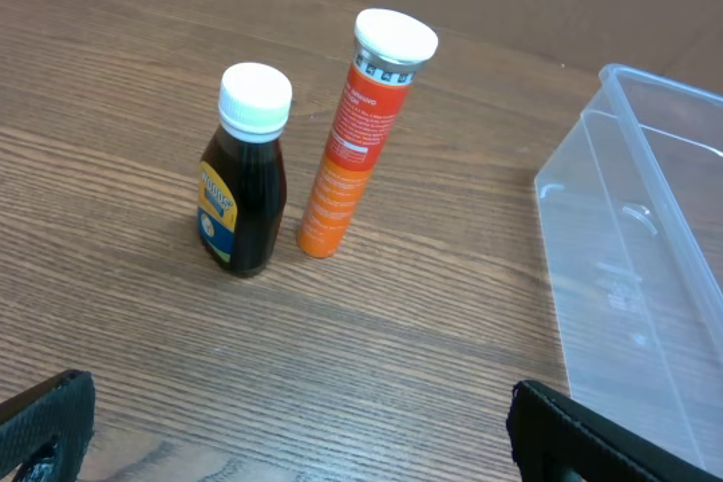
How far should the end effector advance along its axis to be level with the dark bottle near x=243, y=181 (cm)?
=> 12.0 cm
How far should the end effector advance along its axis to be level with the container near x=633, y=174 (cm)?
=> 16.1 cm
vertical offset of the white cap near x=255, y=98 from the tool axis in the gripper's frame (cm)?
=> up 4.8 cm
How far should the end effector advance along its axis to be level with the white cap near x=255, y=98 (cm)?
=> 10.9 cm
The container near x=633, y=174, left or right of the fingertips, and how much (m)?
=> right 0.186 m
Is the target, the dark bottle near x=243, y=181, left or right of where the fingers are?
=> left
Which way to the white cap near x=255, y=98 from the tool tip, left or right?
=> left
